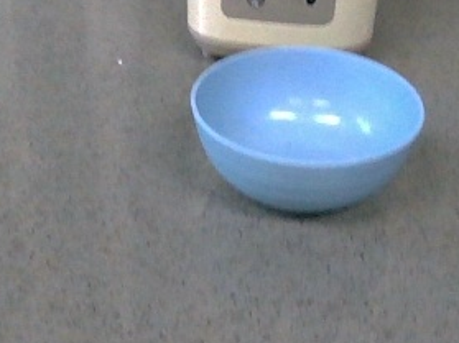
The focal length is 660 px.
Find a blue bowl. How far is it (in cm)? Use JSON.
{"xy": [308, 128], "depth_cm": 43.0}
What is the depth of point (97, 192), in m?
0.40
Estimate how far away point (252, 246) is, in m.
0.36
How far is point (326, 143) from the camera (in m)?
0.42
